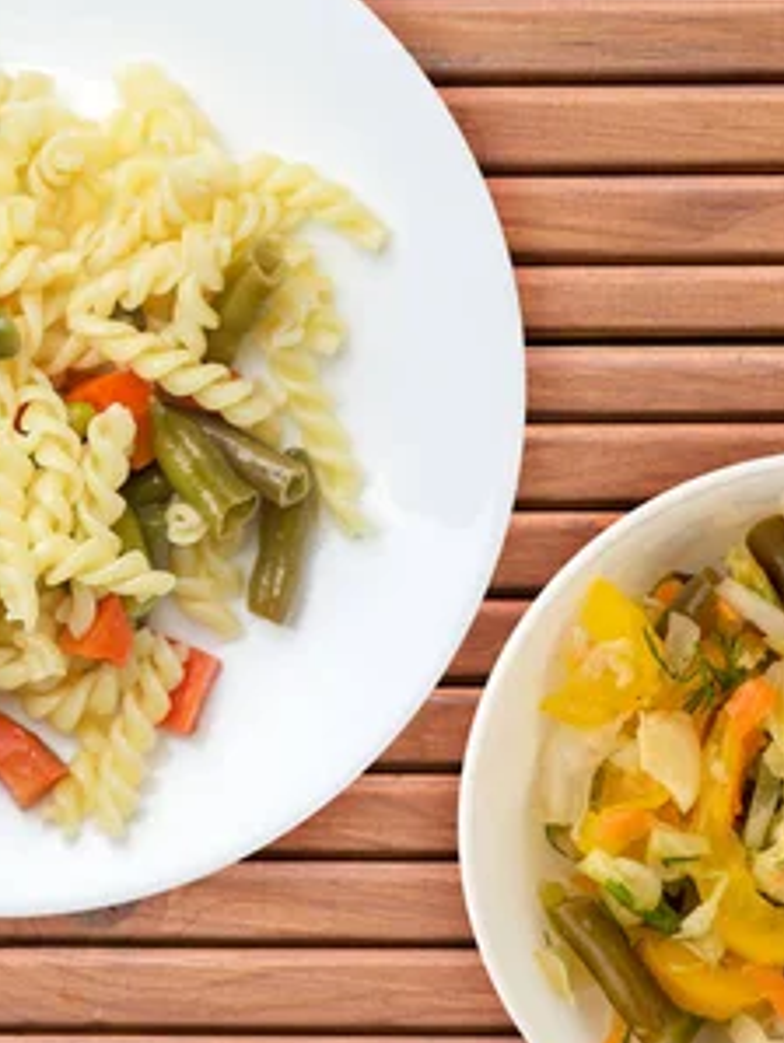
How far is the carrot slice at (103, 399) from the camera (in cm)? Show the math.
Edge pixels: (77, 381), (153, 458)
Real span ≈ 2.6 cm
Span in pixels = √((153 - 77)² + (458 - 381)²) = 108 px
Focal length ≈ 4310 px
Distance = focal length · real span / span in pixels = 4310 · 2.6 / 108 = 103.8 cm
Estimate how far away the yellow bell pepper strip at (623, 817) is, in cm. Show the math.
Edge pixels: (587, 807), (669, 807)
Real span ≈ 1.9 cm
Span in pixels = 669 - 587 = 82 px
Distance = focal length · real span / span in pixels = 4310 · 1.9 / 82 = 99.9 cm
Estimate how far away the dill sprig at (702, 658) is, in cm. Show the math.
Edge pixels: (662, 662), (758, 662)
Real span ≈ 2.3 cm
Span in pixels = 758 - 662 = 96 px
Distance = focal length · real span / span in pixels = 4310 · 2.3 / 96 = 103.3 cm
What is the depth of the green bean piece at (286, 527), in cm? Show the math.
Edge pixels: (302, 452), (266, 620)
Real span ≈ 4.2 cm
Span in pixels = √((302 - 266)² + (620 - 452)²) = 172 px
Distance = focal length · real span / span in pixels = 4310 · 4.2 / 172 = 105.2 cm
